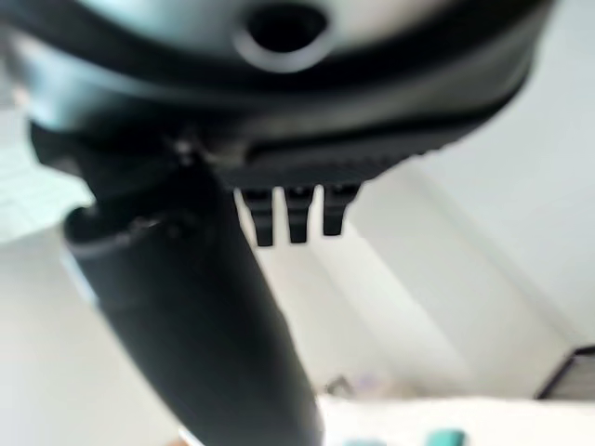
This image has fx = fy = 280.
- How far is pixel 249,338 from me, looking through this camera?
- 7.8 cm or so.
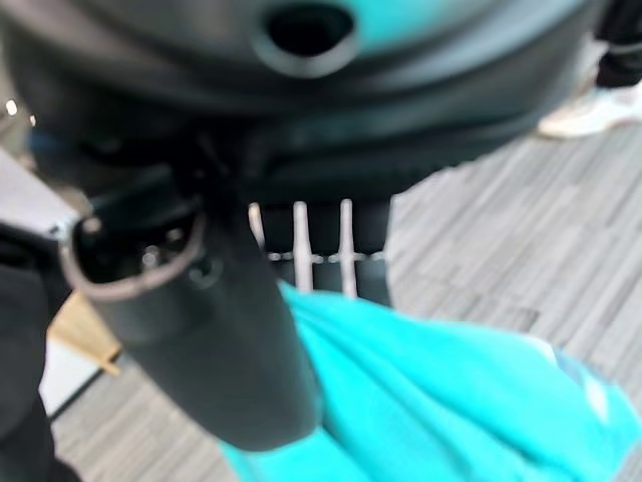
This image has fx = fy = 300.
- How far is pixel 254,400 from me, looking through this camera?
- 7.8 cm or so.
